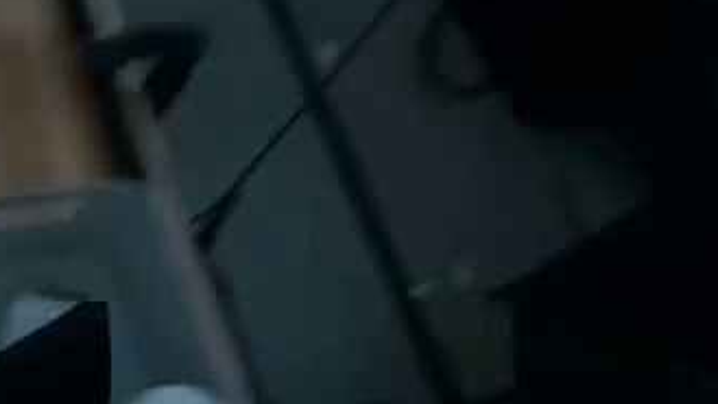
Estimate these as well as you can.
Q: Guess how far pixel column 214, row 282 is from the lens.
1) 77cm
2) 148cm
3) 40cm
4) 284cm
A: 3
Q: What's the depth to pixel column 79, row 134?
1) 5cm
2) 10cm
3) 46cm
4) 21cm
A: 3
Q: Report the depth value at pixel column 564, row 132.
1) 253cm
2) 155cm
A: 1
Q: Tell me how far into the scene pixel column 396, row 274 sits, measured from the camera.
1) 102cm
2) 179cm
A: 2
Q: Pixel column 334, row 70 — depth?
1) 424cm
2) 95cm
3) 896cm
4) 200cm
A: 4
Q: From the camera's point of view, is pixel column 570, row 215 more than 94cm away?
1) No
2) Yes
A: 2
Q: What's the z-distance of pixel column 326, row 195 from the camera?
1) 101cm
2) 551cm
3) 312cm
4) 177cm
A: 4
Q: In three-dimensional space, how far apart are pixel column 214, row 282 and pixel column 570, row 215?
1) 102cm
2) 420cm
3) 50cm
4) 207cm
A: 4
